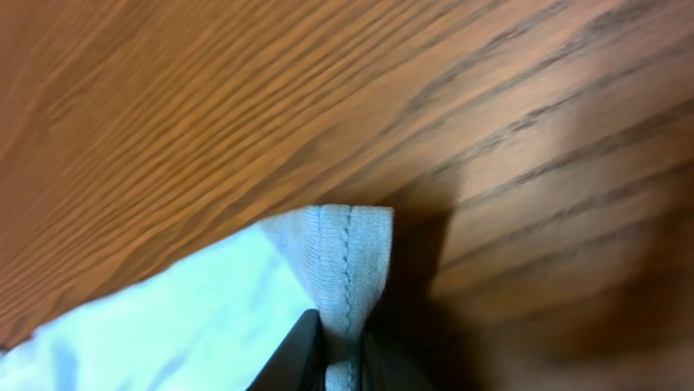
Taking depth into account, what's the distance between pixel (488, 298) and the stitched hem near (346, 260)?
Approx. 39 mm
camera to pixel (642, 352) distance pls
Approx. 90 mm
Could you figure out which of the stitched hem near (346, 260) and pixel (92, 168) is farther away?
Pixel (92, 168)
